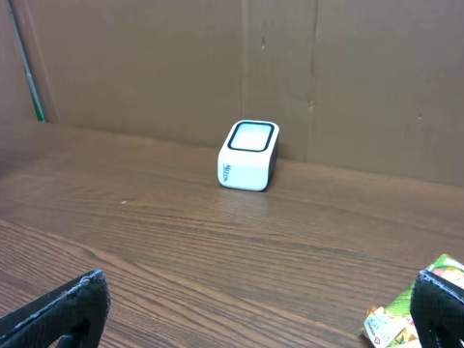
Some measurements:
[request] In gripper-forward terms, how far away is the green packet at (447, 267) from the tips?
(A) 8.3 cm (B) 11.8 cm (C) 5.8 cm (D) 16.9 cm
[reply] D
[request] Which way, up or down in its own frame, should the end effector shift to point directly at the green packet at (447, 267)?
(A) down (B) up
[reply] A
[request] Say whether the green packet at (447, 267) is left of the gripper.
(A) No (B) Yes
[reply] A
